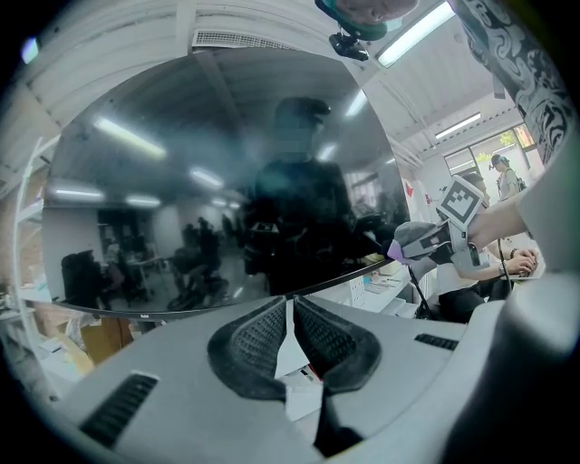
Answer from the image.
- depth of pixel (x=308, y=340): 8.1 cm
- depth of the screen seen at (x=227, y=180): 16.8 cm
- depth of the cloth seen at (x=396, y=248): 26.5 cm
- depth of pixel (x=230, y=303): 16.1 cm
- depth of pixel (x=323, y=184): 22.8 cm
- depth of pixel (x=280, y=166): 19.9 cm
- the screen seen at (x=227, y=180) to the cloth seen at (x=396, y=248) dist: 35.9 cm
